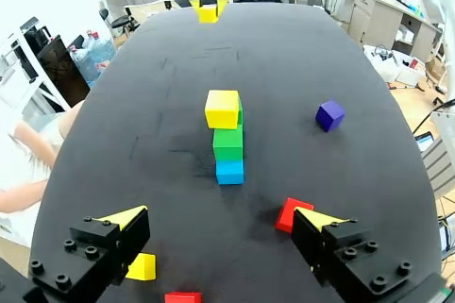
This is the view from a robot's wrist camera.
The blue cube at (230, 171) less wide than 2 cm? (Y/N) N
